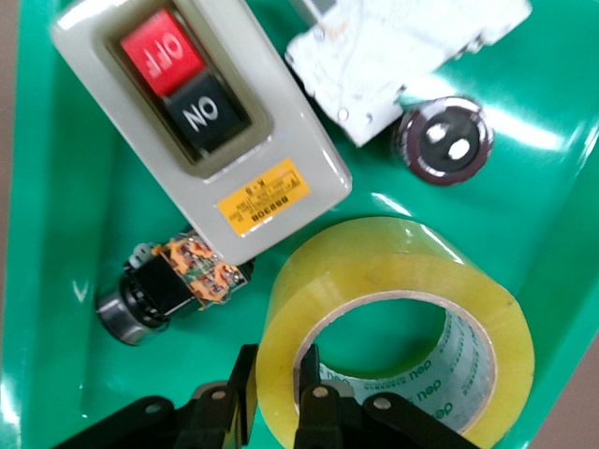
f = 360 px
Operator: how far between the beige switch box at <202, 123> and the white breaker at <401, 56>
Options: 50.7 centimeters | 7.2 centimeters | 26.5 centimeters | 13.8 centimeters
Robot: 7.2 centimeters
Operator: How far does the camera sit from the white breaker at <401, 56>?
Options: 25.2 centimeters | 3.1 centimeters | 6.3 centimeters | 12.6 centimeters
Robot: 12.6 centimeters
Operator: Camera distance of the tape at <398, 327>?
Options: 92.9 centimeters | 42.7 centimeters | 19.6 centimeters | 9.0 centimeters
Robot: 19.6 centimeters
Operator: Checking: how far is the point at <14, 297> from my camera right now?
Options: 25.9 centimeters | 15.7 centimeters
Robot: 15.7 centimeters
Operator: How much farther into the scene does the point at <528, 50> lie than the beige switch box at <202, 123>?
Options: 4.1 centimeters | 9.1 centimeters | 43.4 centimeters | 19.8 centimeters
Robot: 4.1 centimeters
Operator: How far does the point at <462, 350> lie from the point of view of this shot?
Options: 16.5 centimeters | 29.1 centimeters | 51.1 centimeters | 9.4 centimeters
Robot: 16.5 centimeters
